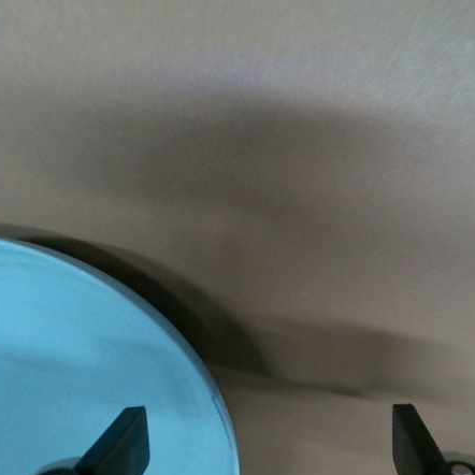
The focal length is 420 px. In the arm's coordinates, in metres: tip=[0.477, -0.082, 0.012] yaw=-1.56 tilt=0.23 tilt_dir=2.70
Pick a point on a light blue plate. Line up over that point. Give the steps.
Light blue plate: pixel (58, 348)
Spot straight below the gripper: (278, 380)
Gap right in the picture ~ -0.098 m
Gap up in the picture ~ 0.013 m
Picture right, in the arm's axes = (cos(yaw), sin(yaw)) = (cos(-1.56), sin(-1.56)) = (0.011, -1.000)
Picture up, in the arm's axes = (-sin(yaw), cos(yaw)) = (1.000, 0.011)
Move = gap right * picture right + gap up * picture up = -0.098 * (0.011, -1.000) + 0.013 * (1.000, 0.011) = (0.012, 0.098) m
Target = tip + move = (0.477, -0.082) + (0.012, 0.098) = (0.489, 0.016) m
Distance to move = sqrt(0.012**2 + 0.098**2) = 0.099 m
Lined up before moving (within 0.02 m)? 0.099 >= 0.02, so no
